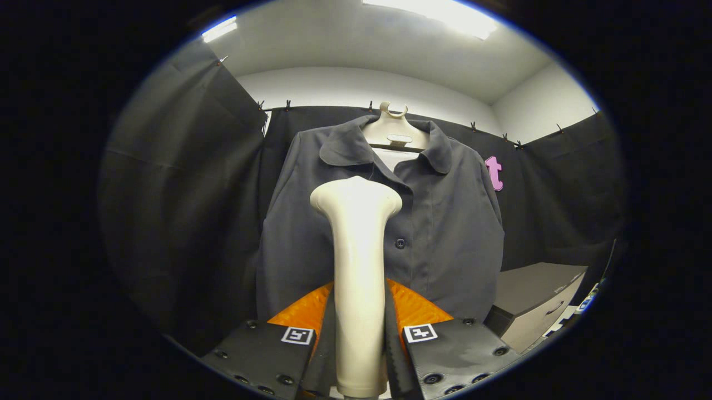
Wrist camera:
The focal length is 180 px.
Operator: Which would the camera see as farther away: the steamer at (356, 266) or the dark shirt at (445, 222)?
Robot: dark shirt
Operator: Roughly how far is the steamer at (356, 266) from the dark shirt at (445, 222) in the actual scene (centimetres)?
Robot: 23.1
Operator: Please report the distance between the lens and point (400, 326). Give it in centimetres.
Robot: 7.4
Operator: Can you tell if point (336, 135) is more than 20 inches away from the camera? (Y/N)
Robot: N
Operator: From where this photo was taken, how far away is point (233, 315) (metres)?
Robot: 0.564
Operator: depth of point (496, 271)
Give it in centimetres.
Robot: 25.8
